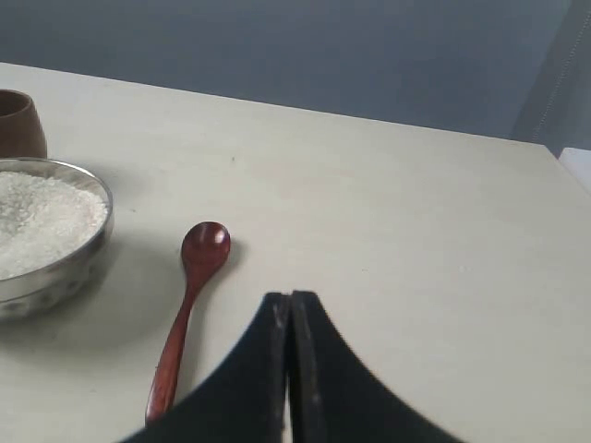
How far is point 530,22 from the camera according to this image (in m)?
0.852

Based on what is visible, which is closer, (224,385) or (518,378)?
(224,385)

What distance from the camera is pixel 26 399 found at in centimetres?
26.8

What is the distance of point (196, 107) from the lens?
2.051 ft

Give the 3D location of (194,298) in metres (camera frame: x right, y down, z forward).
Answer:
(-0.074, 0.071, 0.340)

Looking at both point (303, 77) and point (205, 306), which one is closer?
point (205, 306)

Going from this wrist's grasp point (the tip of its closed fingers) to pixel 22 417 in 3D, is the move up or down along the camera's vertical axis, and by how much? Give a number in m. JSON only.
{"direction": "down", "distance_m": 0.090}

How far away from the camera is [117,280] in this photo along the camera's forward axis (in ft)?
1.156

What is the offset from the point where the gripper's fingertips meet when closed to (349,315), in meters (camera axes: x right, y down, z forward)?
(0.043, 0.056, 0.235)

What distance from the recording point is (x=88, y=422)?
0.263m

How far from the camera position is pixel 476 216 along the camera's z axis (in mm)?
498

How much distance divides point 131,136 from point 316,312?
1.600 feet

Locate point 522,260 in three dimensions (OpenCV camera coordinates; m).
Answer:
(0.220, 0.056, 0.443)

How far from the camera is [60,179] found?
14.14 inches

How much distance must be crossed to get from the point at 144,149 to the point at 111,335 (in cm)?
25.7

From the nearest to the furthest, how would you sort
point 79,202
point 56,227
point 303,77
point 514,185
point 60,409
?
point 60,409 < point 56,227 < point 79,202 < point 514,185 < point 303,77

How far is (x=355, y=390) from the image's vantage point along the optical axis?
0.240ft

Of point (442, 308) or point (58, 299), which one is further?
point (442, 308)

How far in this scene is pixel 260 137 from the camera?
1.904 ft

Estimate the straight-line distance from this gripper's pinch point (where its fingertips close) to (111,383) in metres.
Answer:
0.213

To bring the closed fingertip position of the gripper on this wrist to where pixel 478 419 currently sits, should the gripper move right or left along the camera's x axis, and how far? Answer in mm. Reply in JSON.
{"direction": "right", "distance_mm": 120}

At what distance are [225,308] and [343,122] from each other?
0.389 meters

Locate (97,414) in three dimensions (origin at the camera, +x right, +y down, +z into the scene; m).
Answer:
(-0.114, 0.123, 0.267)

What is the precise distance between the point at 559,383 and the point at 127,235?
35.5 cm

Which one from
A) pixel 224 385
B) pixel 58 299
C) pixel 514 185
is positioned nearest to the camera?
pixel 224 385

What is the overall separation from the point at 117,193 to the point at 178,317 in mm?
178

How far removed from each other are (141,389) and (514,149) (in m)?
0.584
